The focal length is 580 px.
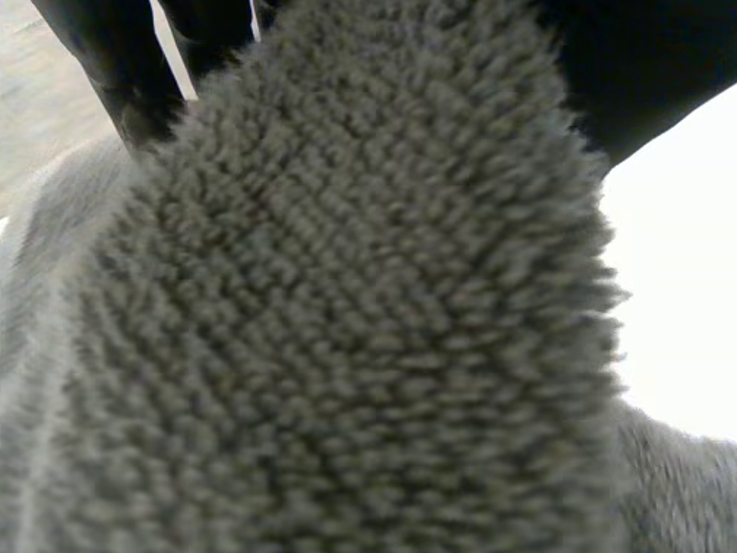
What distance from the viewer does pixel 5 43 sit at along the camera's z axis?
527mm

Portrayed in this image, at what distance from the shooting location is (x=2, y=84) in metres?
0.54

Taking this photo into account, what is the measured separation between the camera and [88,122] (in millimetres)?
581

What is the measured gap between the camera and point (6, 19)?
20.49 inches

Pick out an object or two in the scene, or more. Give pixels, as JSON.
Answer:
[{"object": "towel", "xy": [348, 345]}]

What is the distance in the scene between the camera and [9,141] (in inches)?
21.92
